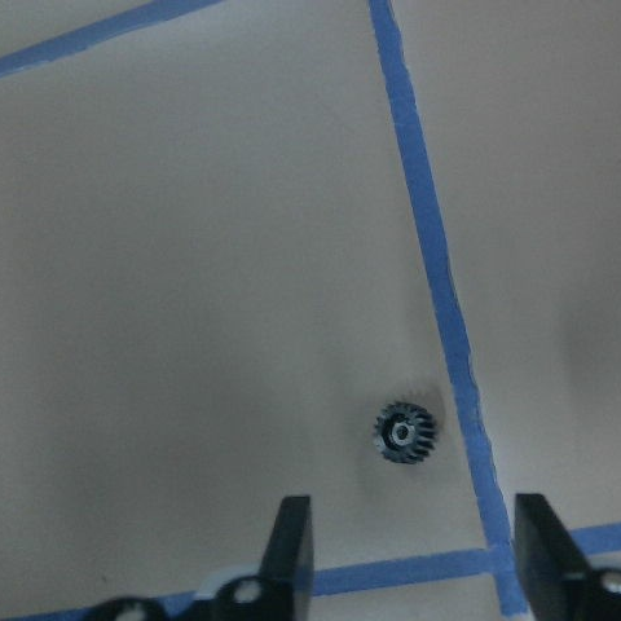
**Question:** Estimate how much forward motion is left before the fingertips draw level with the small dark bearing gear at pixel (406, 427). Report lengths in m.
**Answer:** 0.065 m

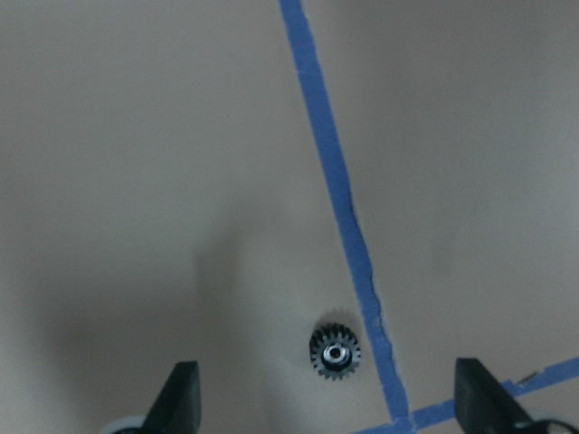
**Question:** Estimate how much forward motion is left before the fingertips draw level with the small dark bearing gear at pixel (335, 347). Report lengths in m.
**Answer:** 0.024 m

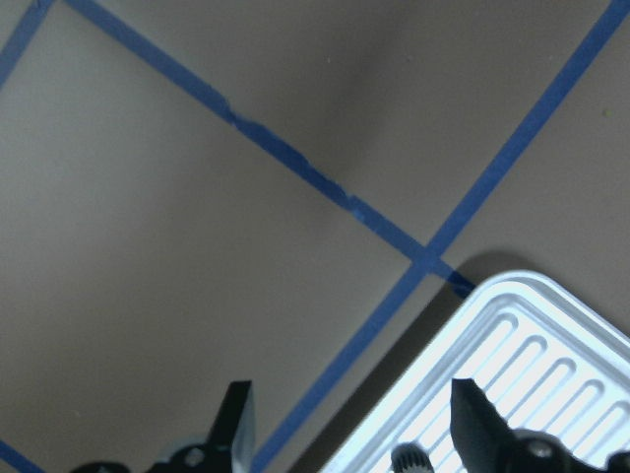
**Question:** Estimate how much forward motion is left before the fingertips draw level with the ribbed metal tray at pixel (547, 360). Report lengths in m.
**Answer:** 0.083 m

